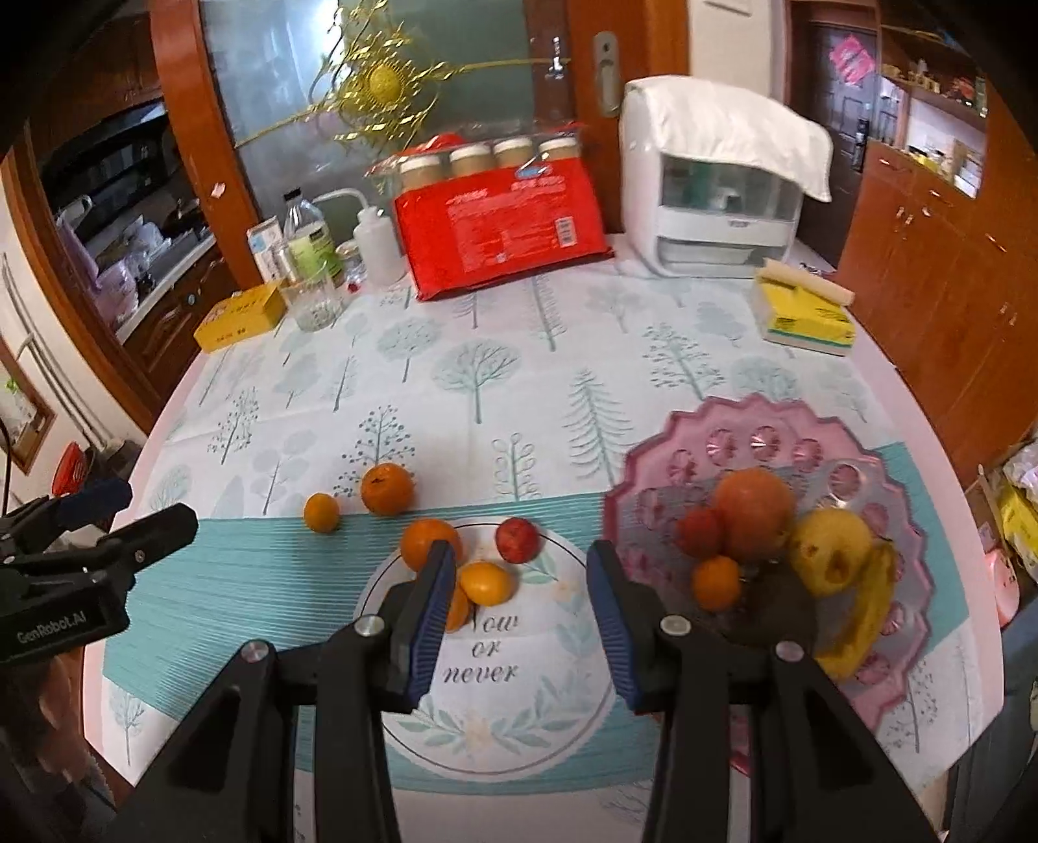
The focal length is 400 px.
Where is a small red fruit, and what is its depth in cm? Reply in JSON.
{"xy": [518, 538], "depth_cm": 27.7}
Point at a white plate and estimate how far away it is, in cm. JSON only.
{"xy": [519, 720], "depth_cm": 22.2}
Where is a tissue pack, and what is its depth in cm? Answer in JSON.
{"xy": [805, 318], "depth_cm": 37.6}
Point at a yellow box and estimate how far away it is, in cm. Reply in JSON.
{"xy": [239, 318], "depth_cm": 52.2}
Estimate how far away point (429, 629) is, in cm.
8.5
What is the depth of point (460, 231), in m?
0.460
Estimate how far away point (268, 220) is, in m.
0.547
